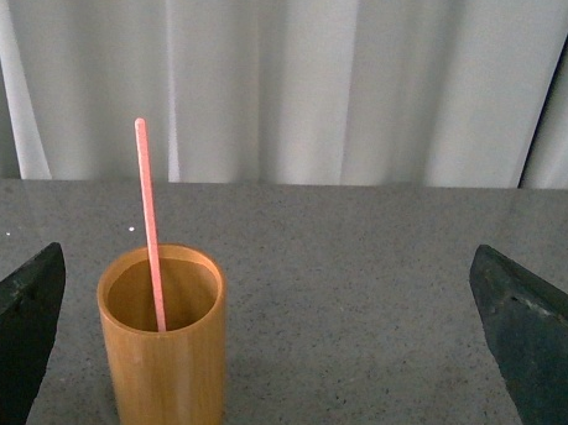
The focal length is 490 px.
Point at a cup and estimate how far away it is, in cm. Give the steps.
Location: (166, 374)
Opposite edges: (104, 340), (224, 340)
Apparent size = 224 - 104 = 120 px
Actual size: about 7.5 cm
Distance = focal length * actual size / apparent size = 490 * 7.5 / 120 = 30.6 cm
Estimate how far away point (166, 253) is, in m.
0.343
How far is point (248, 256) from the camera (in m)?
0.525
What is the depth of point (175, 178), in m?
0.653
